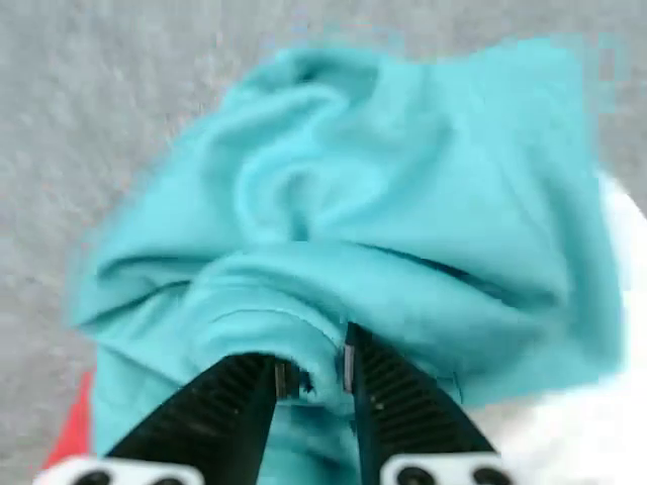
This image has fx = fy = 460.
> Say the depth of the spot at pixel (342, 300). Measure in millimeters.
136 millimeters.
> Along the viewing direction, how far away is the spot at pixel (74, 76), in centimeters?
19.1 centimeters.
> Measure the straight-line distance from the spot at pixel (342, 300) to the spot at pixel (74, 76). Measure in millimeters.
148 millimeters.
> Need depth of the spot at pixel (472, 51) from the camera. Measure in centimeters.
22.0 centimeters.
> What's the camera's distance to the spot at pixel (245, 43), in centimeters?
20.3 centimeters.
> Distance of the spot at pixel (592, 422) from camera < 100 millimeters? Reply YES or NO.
NO.
